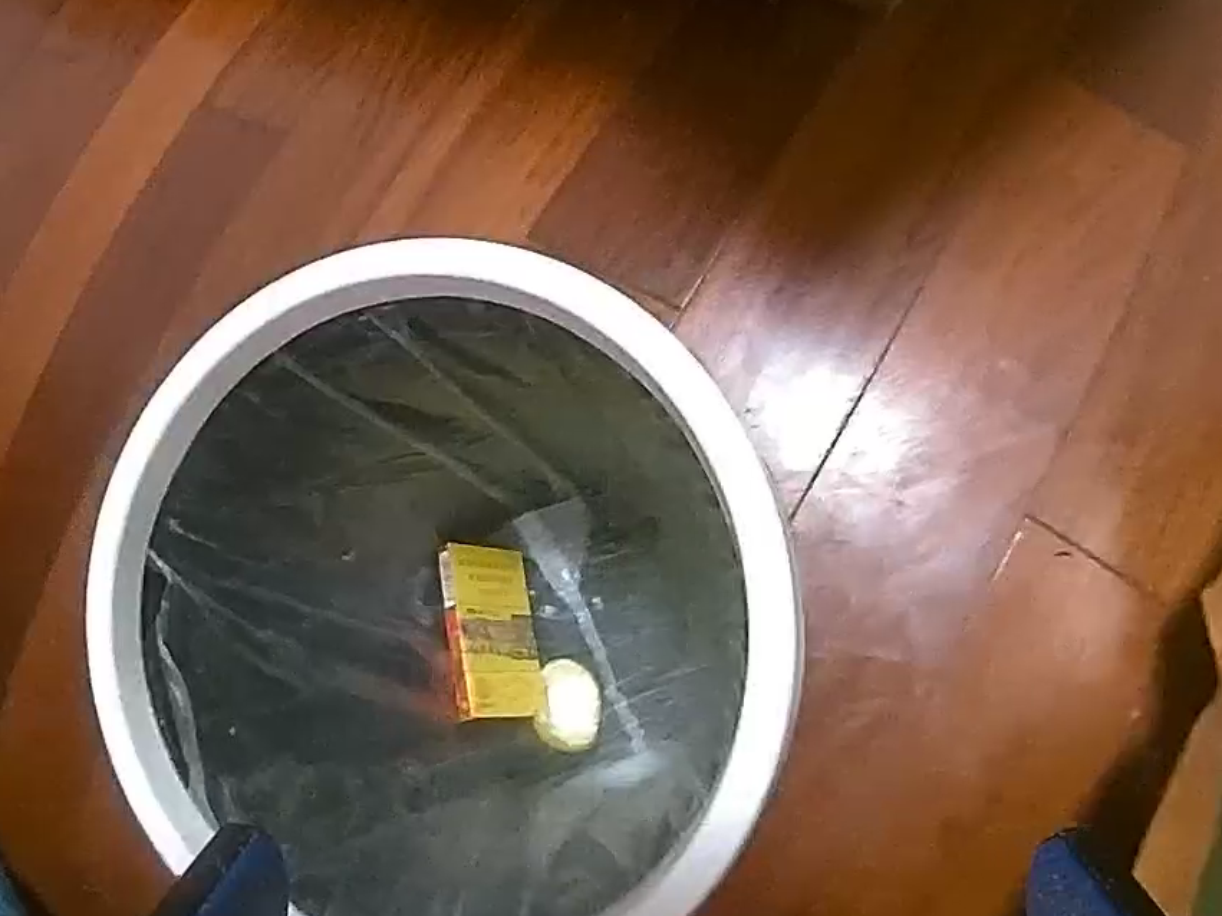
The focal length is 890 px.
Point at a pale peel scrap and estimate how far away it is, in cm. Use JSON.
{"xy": [567, 708], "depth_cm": 47.3}
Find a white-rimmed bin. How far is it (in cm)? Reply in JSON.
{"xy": [119, 521], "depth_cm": 26.1}
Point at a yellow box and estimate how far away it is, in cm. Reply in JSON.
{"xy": [488, 625], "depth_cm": 46.6}
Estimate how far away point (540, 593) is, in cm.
49.6
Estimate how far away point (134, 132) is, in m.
0.593
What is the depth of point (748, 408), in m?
0.498
